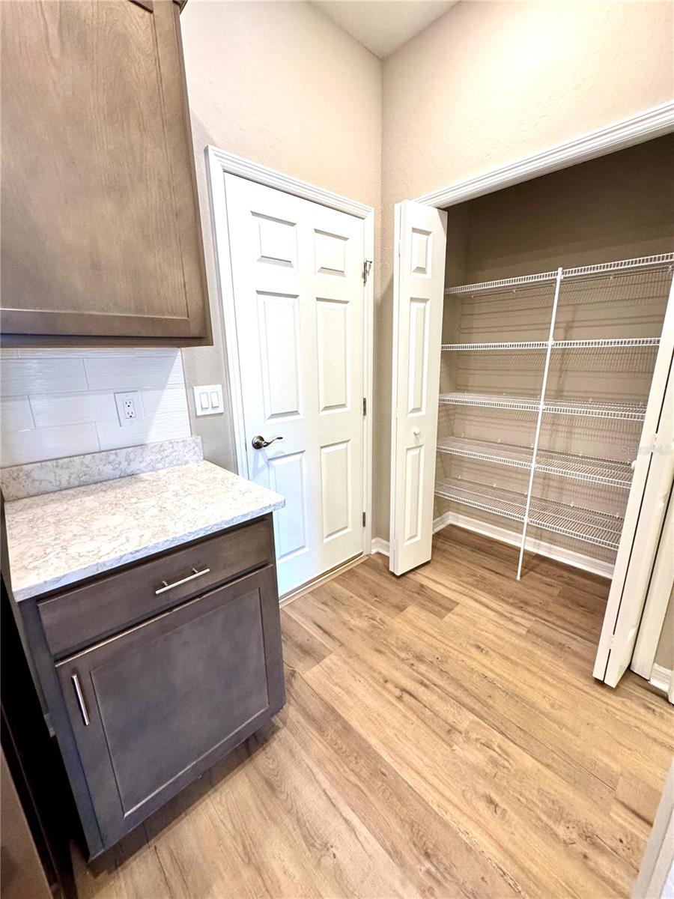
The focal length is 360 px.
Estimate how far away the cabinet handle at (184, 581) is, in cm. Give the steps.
Opposite edges: (154, 591), (208, 568)
Actual size: about 15.2 cm
Size in the image = sqrt((208 - 154)^2 + (591 - 568)^2) = 59 px
Distance = focal length * actual size / size in the image = 360 * 15.2 / 59 = 92.7 cm
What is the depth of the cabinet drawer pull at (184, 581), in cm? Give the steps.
Opposite edges: (154, 591), (208, 568)
Actual size: about 15.3 cm
Size in the image = sqrt((208 - 154)^2 + (591 - 568)^2) = 59 px
Distance = focal length * actual size / size in the image = 360 * 15.3 / 59 = 93.4 cm
